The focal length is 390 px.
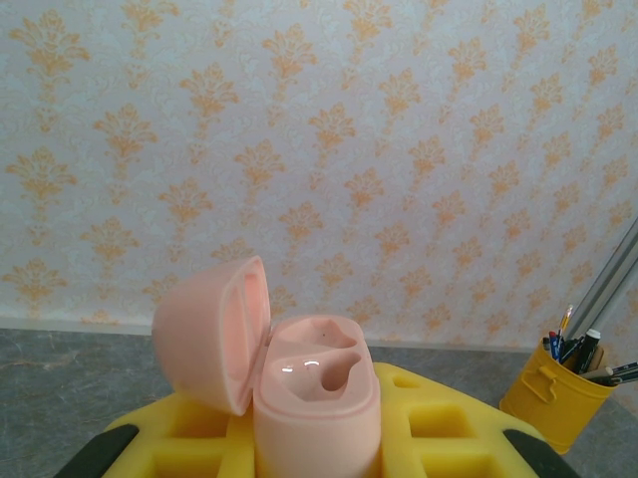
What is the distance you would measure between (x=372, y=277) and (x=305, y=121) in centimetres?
25.0

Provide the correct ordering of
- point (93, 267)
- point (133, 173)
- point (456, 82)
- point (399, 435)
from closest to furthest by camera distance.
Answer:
1. point (399, 435)
2. point (133, 173)
3. point (93, 267)
4. point (456, 82)

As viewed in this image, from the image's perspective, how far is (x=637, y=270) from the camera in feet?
2.31

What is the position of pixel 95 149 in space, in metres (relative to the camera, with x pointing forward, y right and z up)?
(0.398, -0.224, 0.092)

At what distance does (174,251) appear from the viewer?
0.47m

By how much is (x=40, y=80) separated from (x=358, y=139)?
331 millimetres

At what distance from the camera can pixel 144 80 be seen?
1.261 ft

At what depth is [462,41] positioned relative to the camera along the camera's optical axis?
18.27 inches

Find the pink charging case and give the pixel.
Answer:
[317, 398]

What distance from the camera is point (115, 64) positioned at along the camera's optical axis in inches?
14.62

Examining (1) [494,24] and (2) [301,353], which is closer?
(2) [301,353]

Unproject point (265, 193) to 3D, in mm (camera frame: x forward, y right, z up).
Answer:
(474, -59, 56)

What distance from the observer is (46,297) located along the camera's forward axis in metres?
0.45

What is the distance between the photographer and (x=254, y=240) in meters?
0.50

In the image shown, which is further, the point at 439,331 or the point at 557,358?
the point at 439,331

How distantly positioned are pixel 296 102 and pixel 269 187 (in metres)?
0.10

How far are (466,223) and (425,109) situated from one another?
194mm

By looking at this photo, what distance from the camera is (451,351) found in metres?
0.64
